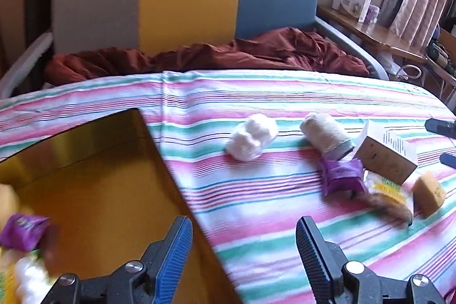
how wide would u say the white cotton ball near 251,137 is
4 cm
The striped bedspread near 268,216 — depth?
25 cm
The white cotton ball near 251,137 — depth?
28 cm
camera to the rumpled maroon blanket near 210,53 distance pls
43 cm
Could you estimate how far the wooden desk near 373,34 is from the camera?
92 cm
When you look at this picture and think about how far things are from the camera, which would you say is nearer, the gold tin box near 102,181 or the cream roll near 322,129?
the gold tin box
